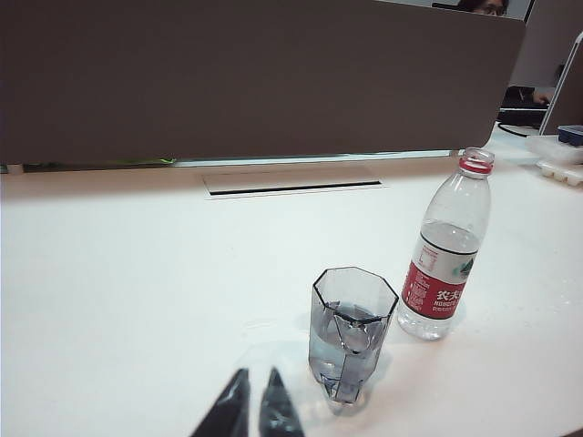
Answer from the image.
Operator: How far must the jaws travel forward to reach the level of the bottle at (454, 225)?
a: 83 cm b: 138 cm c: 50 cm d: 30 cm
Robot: d
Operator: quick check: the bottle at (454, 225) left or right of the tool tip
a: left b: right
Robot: b
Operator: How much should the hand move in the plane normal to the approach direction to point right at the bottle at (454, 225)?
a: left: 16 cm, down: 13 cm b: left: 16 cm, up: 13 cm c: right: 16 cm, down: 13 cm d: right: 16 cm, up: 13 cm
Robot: c
